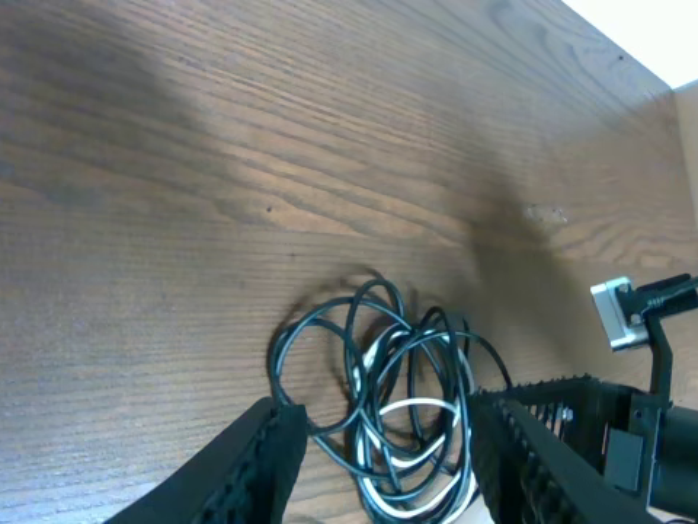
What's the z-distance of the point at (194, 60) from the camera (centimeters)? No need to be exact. 28cm
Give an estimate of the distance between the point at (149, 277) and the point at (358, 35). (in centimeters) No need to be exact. 24cm
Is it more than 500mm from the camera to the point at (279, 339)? No
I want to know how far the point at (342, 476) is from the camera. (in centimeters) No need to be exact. 29cm
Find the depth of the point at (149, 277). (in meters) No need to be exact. 0.25m
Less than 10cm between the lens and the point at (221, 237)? No
